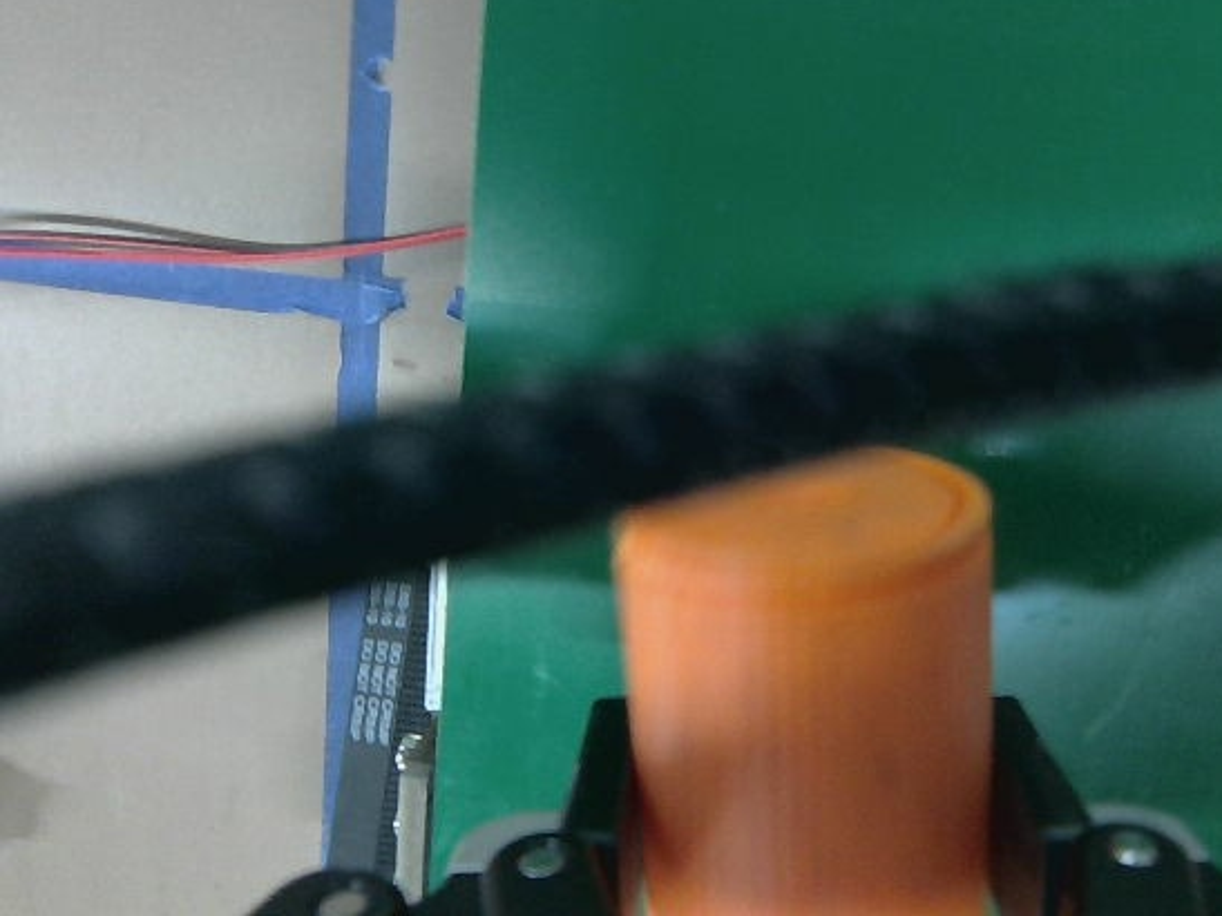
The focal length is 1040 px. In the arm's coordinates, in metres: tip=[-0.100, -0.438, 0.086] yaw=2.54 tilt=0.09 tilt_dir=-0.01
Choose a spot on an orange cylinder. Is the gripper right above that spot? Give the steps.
Orange cylinder: at (807, 604)
Spot straight below the gripper: (801, 755)
Offset right in the picture ~ 0.001 m
Offset up in the picture ~ 0.035 m
Picture right, in the arm's axes = (cos(yaw), sin(yaw)) = (cos(2.54), sin(2.54)) = (-0.824, 0.566)
Picture up, in the arm's axes = (-sin(yaw), cos(yaw)) = (-0.566, -0.824)
Move = offset right * picture right + offset up * picture up = 0.001 * (-0.824, 0.566) + 0.035 * (-0.566, -0.824) = (-0.021, -0.028) m
Target = tip + move = (-0.100, -0.438) + (-0.021, -0.028) = (-0.121, -0.466) m
Distance to move = sqrt((-0.021)**2 + (-0.028)**2) = 0.035 m
Lined up (within 0.02 m)? 0.035 >= 0.02, so no
